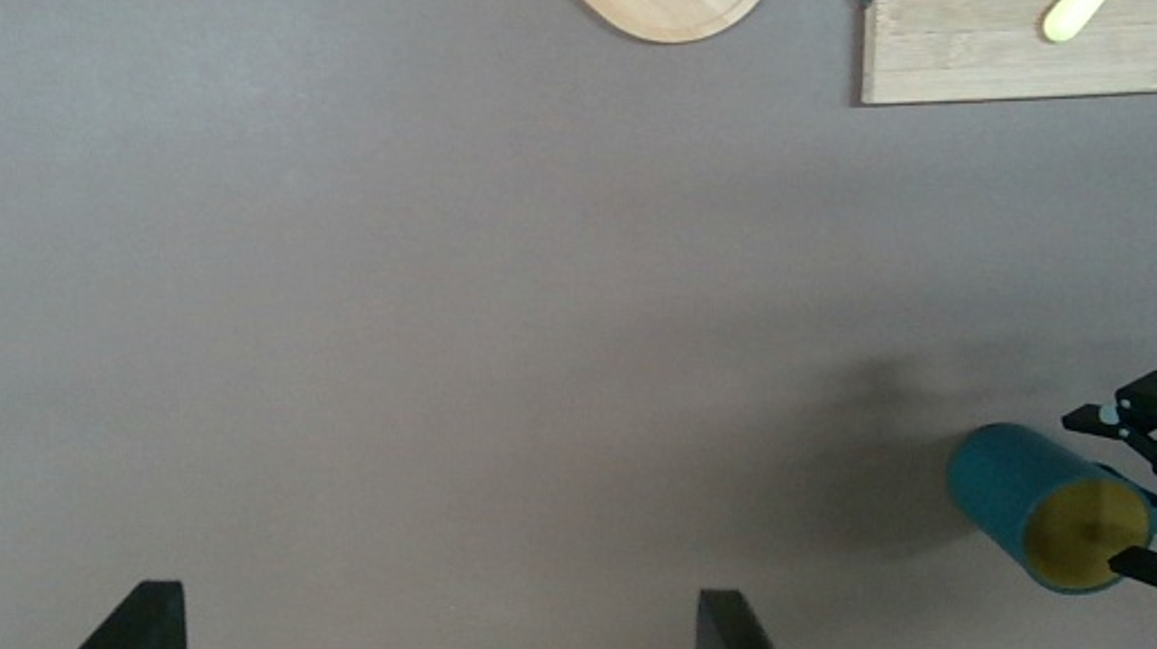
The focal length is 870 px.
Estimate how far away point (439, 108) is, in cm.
56.5
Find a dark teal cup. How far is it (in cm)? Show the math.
Pixel: (1057, 510)
Edge pixels: (1018, 562), (1079, 458)
Size in pixels = √((1079 − 1018)² + (562 − 458)²) = 121 px
Actual size ≈ 7.7 cm
Depth = focal length × actual size ÷ size in pixels = 870 × 7.7 ÷ 121 = 55.4 cm
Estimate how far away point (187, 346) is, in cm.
59.8
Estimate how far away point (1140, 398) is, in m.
0.479
